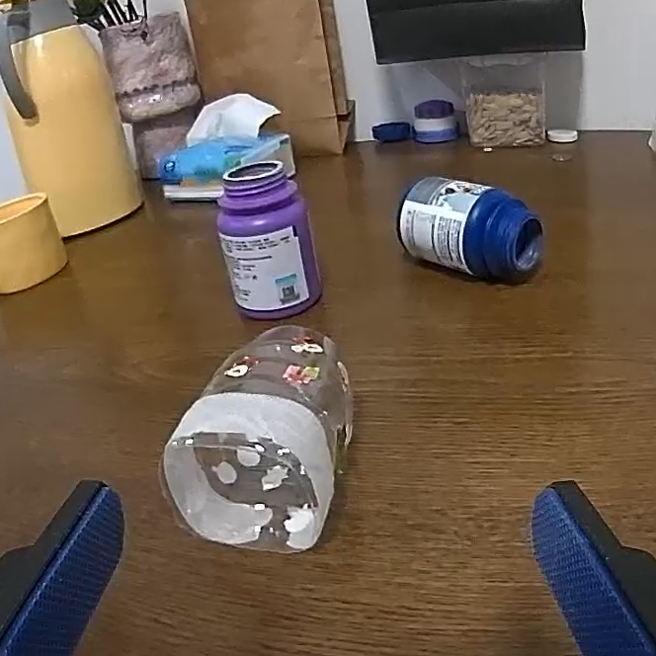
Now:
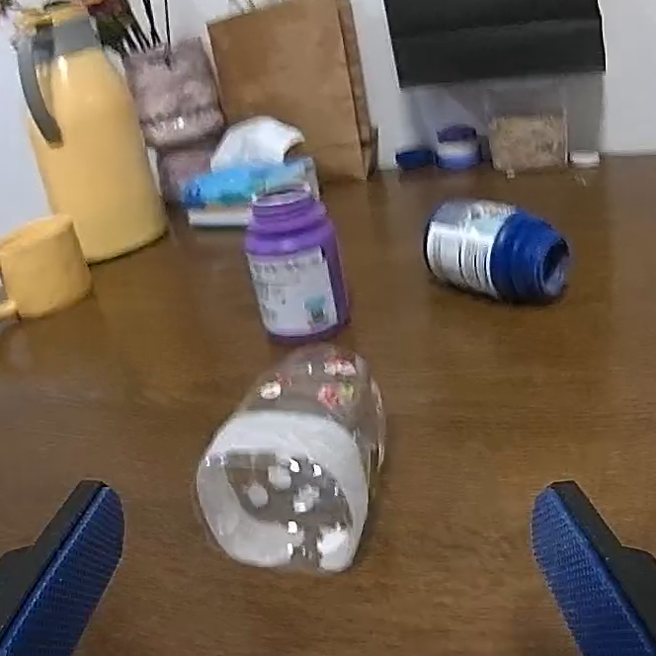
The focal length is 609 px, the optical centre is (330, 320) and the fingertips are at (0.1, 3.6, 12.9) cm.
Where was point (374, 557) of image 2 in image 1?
[342, 537]
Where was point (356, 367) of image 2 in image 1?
[323, 346]
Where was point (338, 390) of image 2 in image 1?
[303, 369]
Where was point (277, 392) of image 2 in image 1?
[244, 373]
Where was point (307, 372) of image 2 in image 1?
[274, 353]
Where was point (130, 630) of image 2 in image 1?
[103, 610]
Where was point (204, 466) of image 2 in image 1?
[171, 446]
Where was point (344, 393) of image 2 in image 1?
[310, 373]
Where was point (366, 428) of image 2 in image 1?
[333, 408]
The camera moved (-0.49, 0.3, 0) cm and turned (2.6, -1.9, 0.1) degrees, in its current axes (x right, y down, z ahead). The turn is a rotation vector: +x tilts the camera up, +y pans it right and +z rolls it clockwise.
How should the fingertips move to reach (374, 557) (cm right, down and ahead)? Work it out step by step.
In image 1: (342, 537)
Lens distortion: too large to triangulate
Depth ≈ 24.0 cm
Right of the camera ≈ 1.8 cm
Down from the camera ≈ 9.9 cm
From the fingertips = (right, down, depth) - fingertips = (1.8, 9.9, 24.0) - (0.1, 3.6, 12.9) = (1.7, 6.3, 11.1) cm
Would closing now pinch that exact spot? no
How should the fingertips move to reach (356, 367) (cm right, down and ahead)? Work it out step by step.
In image 1: (323, 346)
Lens distortion: too large to triangulate
Depth ≈ 27.1 cm
Right of the camera = (x - centre x) * depth / focal length = (356 - 330) * 27.1 / 609 = 1.2 cm
Down from the camera = (y - centre y) * depth / focal length = (367 - 320) * 27.1 / 609 = 2.1 cm
From the fingertips = (right, down, depth) - fingertips = (1.2, 2.1, 27.1) - (0.1, 3.6, 12.9) = (1.1, -1.5, 14.2) cm
Would closing now pinch that exact spot? no
